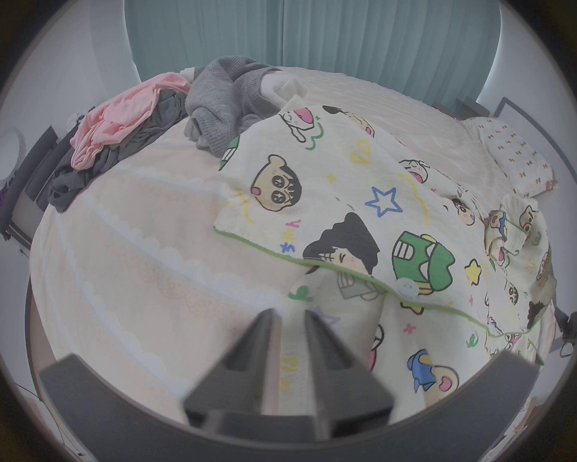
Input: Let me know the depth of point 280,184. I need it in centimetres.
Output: 11.8
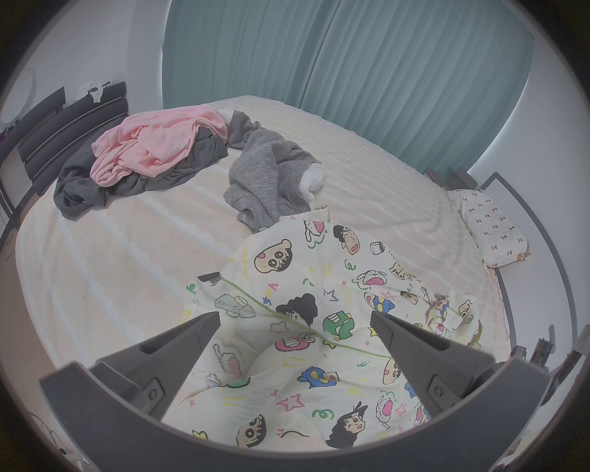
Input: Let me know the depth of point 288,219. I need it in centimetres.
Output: 20.0
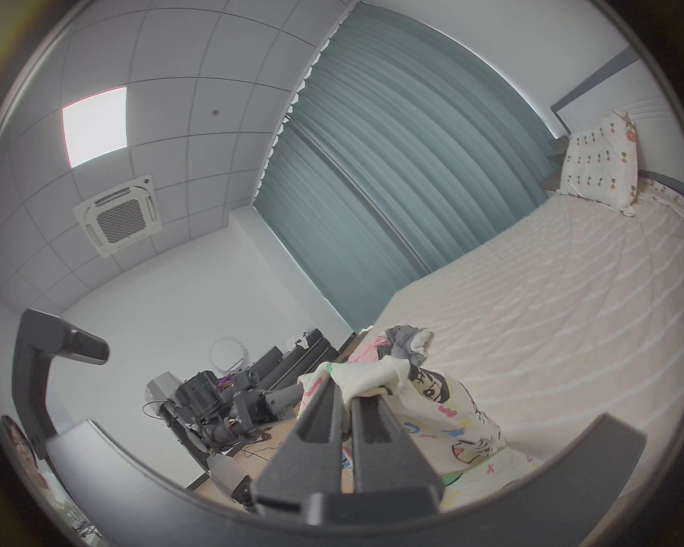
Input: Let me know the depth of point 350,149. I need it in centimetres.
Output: 169.6
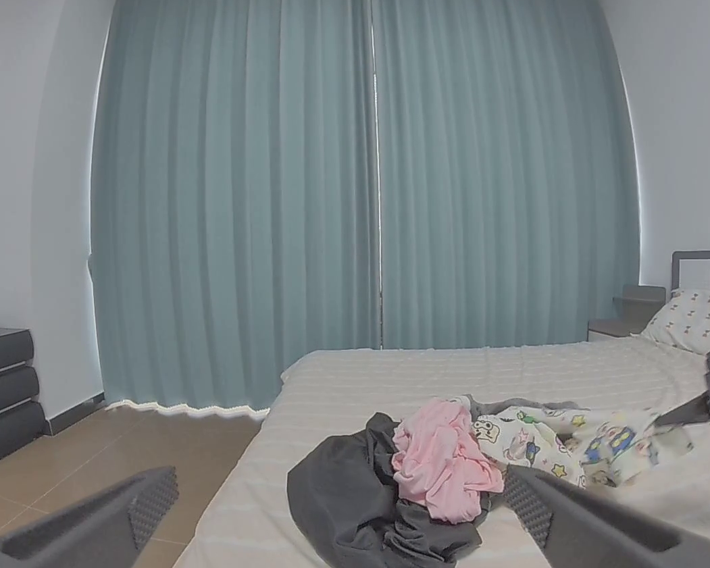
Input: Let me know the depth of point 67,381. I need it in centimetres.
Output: 149.0
